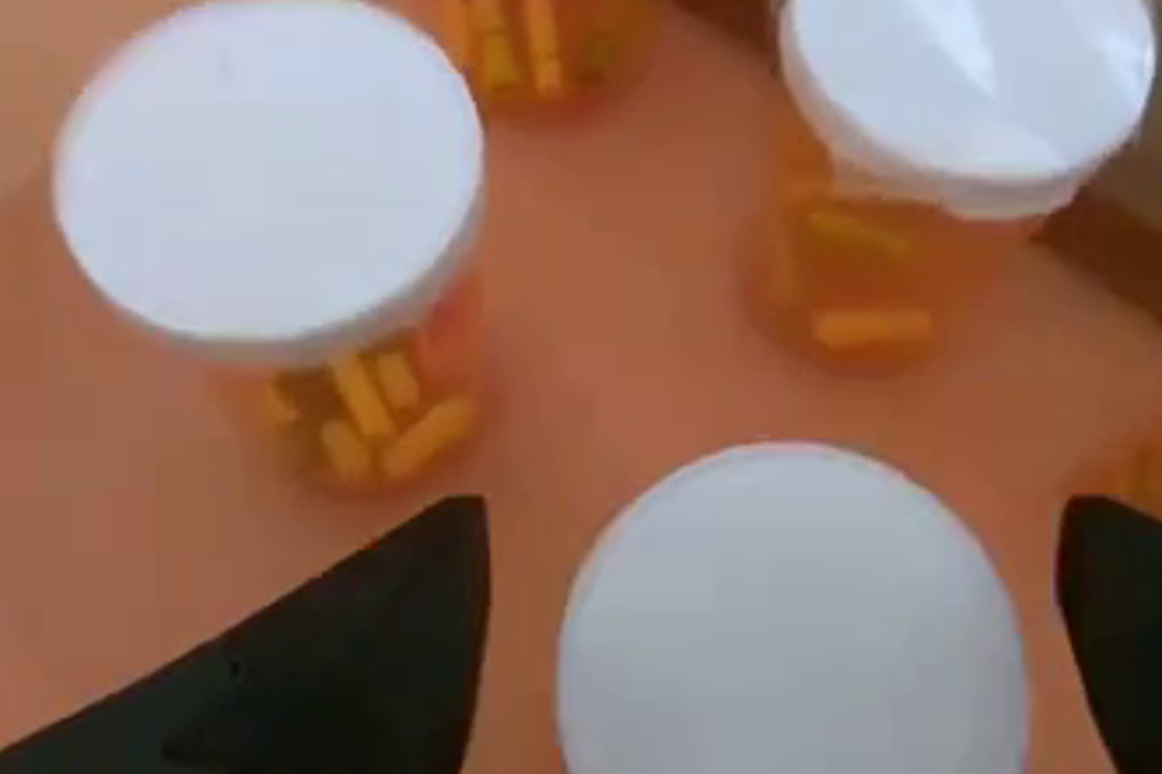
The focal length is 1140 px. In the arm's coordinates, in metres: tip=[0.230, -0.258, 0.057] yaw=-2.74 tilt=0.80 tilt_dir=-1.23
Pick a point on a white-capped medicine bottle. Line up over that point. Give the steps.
White-capped medicine bottle: pixel (789, 684)
Going straight down, the gripper lands at: (771, 536)
Gap right in the picture ~ 0.001 m
Gap up in the picture ~ -0.013 m
Picture right, in the arm's axes = (cos(yaw), sin(yaw)) = (cos(-2.74), sin(-2.74)) = (-0.920, -0.391)
Picture up, in the arm's axes = (-sin(yaw), cos(yaw)) = (0.391, -0.920)
Move = gap right * picture right + gap up * picture up = 0.001 * (-0.920, -0.391) + (-0.013) * (0.391, -0.920) = (-0.006, 0.012) m
Goal = tip + move = (0.230, -0.258) + (-0.006, 0.012) = (0.224, -0.246) m
Length of the move = sqrt((-0.006)**2 + 0.012**2) = 0.013 m
Lined up before moving (within 0.02 m)? 0.013 < 0.02, so yes
